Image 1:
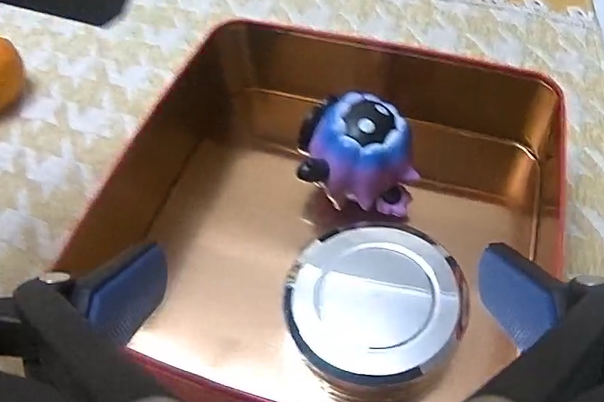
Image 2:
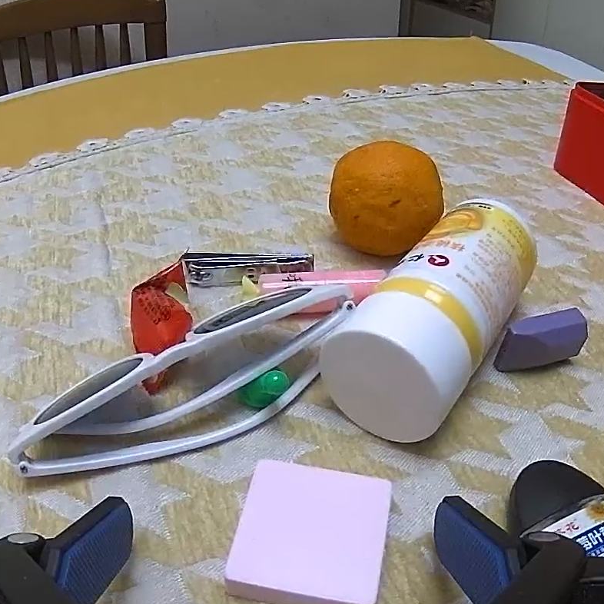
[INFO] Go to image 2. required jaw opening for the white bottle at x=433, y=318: 4.4 cm
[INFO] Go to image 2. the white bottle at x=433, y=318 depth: 17.1 cm
